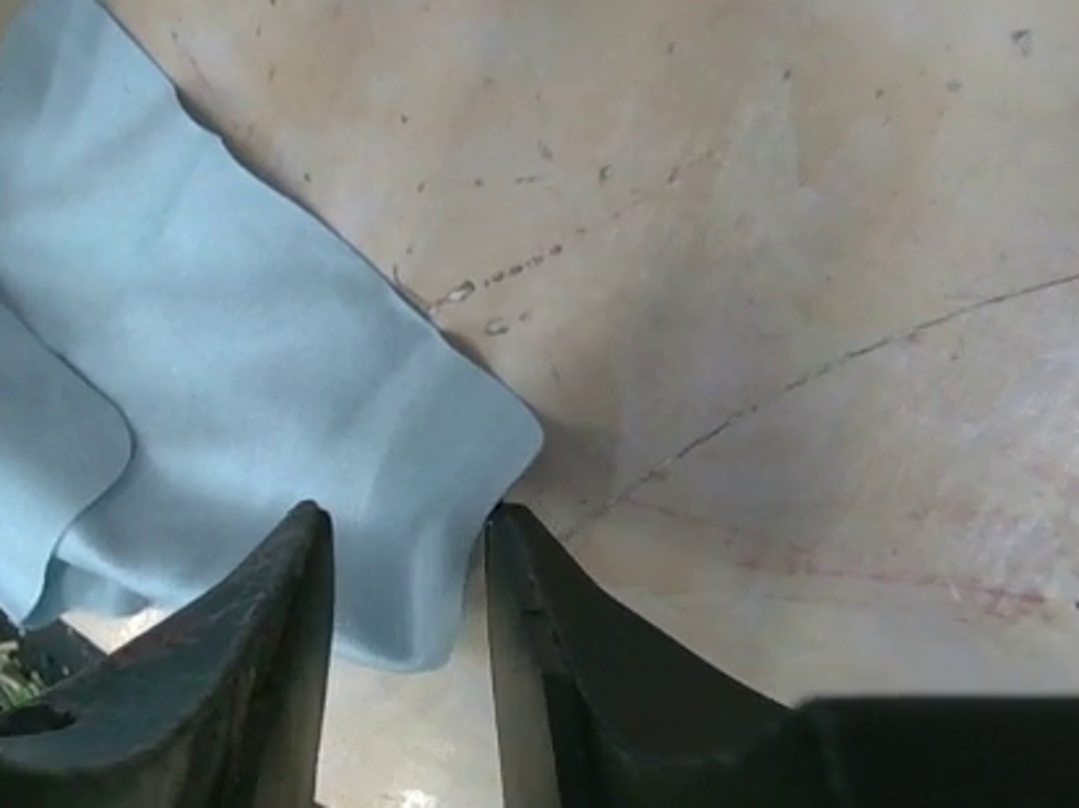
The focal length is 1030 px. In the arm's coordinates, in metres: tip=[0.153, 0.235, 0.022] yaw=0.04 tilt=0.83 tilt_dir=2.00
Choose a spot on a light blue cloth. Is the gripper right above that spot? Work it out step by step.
Light blue cloth: at (108, 350)
Where the gripper would land: (448, 502)
Gap right in the picture ≈ -0.067 m
Gap up in the picture ≈ 0.021 m
Picture right, in the arm's axes = (cos(yaw), sin(yaw)) = (cos(0.04), sin(0.04)) = (0.999, 0.040)
Picture up, in the arm's axes = (-sin(yaw), cos(yaw)) = (-0.040, 0.999)
Move = gap right · picture right + gap up · picture up = -0.067 · (0.999, 0.040) + 0.021 · (-0.040, 0.999) = (-0.068, 0.018) m
Goal = tip + move = (0.153, 0.235) + (-0.068, 0.018) = (0.085, 0.253) m
Length of the move = √((-0.068)² + 0.018²) = 0.070 m
Lined up (within 0.02 m)? 0.070 ≥ 0.02, so no
